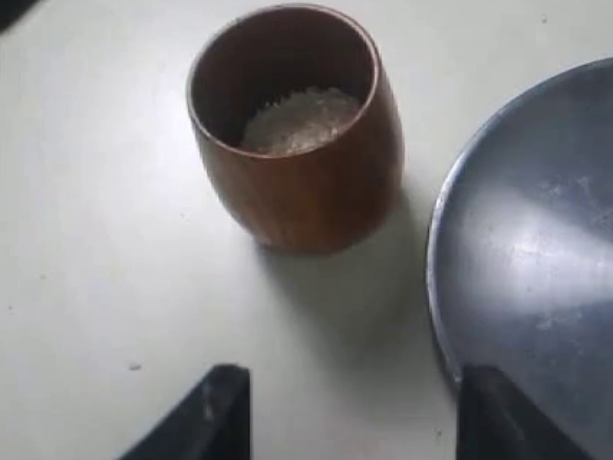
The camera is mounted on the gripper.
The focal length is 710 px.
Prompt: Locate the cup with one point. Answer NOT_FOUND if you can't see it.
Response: (295,127)

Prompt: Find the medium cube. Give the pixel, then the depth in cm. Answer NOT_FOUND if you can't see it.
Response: NOT_FOUND

